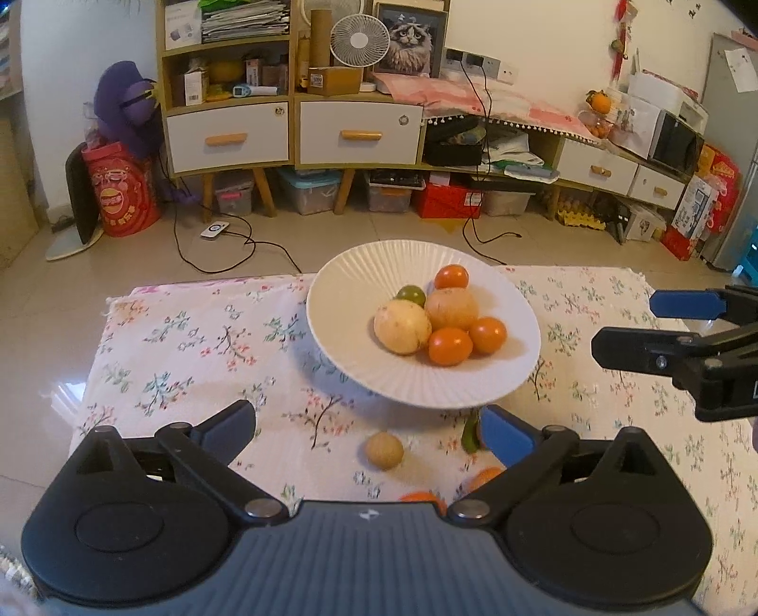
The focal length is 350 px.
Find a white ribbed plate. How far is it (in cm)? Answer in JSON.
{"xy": [351, 360], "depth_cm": 26.6}
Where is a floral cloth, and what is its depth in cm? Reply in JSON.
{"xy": [190, 351], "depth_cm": 29.5}
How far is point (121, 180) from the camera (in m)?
0.881
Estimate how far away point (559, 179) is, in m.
1.122
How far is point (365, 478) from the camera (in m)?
0.237
